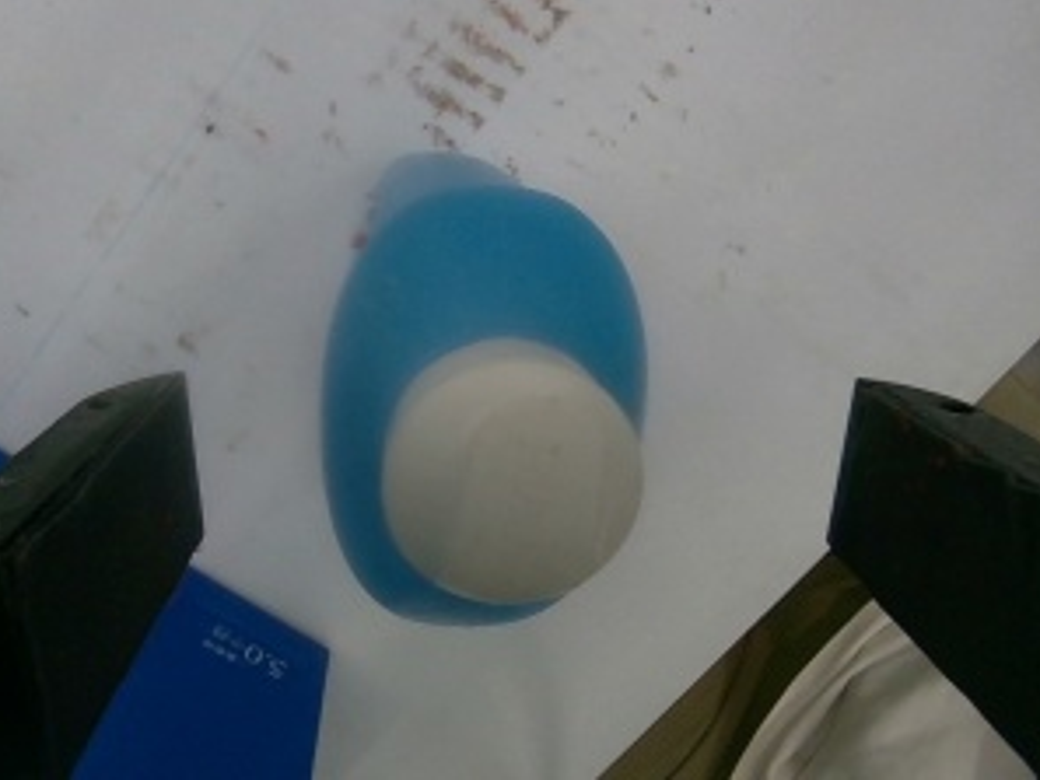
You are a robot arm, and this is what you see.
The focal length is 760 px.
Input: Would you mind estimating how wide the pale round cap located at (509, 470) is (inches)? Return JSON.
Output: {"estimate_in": 1.2}
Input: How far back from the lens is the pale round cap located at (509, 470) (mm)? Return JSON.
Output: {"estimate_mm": 85}
